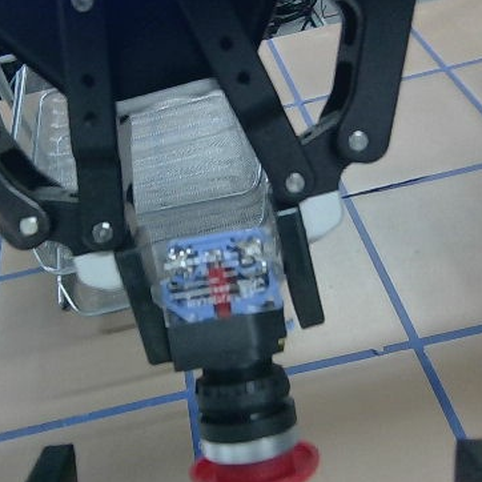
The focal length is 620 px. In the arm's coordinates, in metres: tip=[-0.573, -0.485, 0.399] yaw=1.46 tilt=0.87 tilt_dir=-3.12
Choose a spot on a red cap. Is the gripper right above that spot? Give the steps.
Red cap: at (211, 481)
Where the gripper would land: below the picture
Gap right in the picture ~ -0.031 m
Gap up in the picture ~ 0.038 m
Picture right, in the arm's axes = (cos(yaw), sin(yaw)) = (cos(1.46), sin(1.46)) = (0.111, 0.994)
Picture up, in the arm's axes = (-sin(yaw), cos(yaw)) = (-0.994, 0.111)
Move = gap right * picture right + gap up * picture up = -0.031 * (0.111, 0.994) + 0.038 * (-0.994, 0.111) = (-0.041, -0.027) m
Goal = tip + move = (-0.573, -0.485) + (-0.041, -0.027) = (-0.614, -0.512) m
Length of the move = sqrt((-0.041)**2 + (-0.027)**2) = 0.049 m
Lined up (within 0.02 m)? 0.049 >= 0.02, so no
